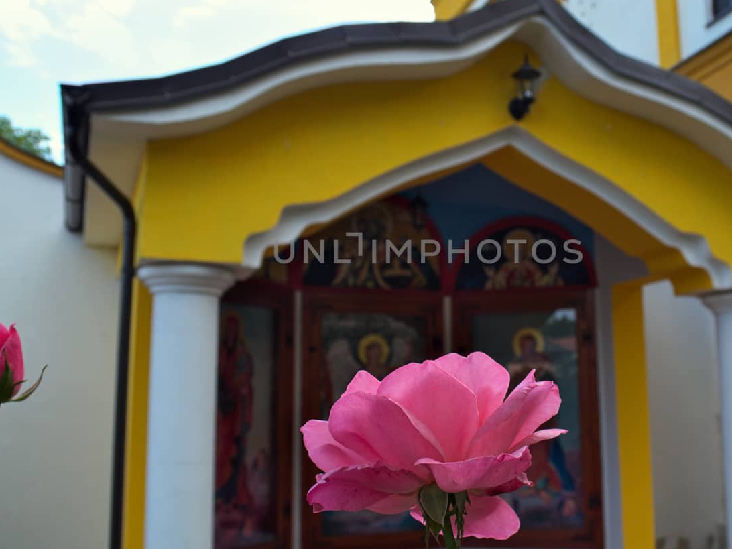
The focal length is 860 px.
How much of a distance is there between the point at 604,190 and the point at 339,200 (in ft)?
5.96

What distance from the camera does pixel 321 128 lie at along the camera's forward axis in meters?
5.02

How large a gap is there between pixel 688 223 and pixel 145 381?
373 cm

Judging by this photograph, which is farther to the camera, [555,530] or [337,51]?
[555,530]

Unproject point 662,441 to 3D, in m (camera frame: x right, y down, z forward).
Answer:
(3.28, 1.85, 9.40)

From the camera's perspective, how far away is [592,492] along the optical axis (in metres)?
7.70

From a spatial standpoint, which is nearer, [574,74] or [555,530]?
[574,74]

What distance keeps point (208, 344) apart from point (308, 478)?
301 centimetres

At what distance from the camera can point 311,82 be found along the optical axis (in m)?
4.88

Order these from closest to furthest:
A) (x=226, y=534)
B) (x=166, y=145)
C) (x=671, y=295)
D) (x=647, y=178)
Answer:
(x=166, y=145)
(x=647, y=178)
(x=226, y=534)
(x=671, y=295)

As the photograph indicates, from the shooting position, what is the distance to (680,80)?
5498 millimetres

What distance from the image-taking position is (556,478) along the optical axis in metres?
7.83

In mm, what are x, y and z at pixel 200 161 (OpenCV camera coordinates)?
(-901, -617, 4776)

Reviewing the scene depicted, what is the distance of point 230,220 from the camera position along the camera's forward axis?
4762mm

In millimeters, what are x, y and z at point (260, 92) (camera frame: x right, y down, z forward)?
(-564, -974, 4644)

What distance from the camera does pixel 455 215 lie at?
813cm

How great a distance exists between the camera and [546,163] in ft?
18.0

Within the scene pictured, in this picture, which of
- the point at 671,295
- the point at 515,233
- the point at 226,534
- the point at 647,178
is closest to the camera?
the point at 647,178

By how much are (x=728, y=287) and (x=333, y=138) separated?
2.89m

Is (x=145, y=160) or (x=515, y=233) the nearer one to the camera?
(x=145, y=160)

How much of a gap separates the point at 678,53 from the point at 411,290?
469 centimetres

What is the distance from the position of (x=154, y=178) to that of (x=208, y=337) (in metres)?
0.90

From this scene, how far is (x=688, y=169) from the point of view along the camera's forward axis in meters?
5.73
